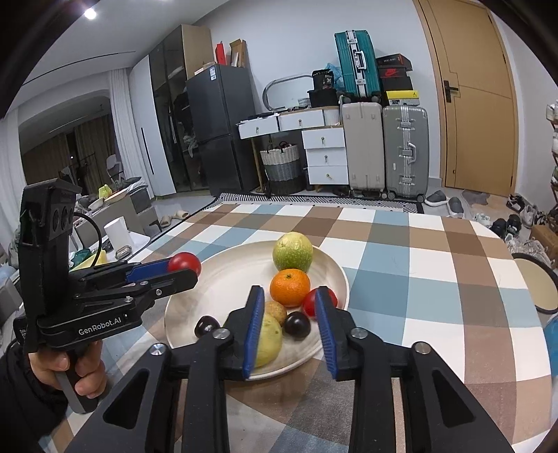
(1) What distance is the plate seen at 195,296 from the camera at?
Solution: I'd estimate 9.6 in.
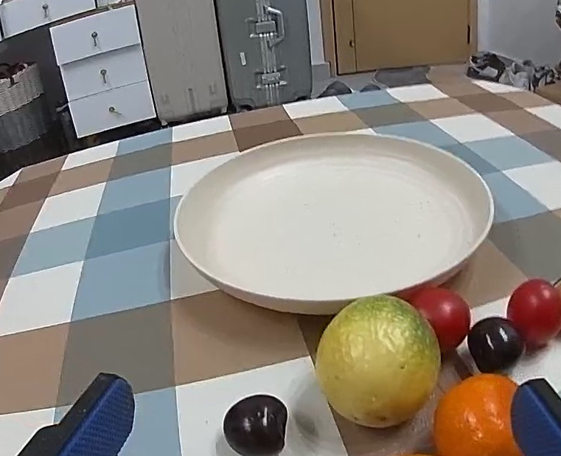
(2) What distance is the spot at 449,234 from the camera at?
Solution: I'd estimate 10.6 in.
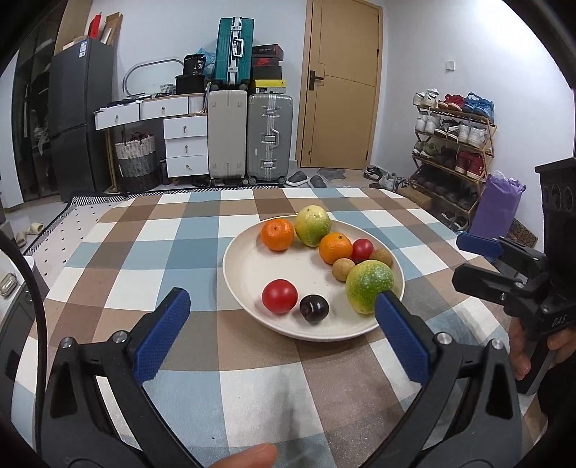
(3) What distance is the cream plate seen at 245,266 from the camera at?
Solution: I'd estimate 9.7 in.
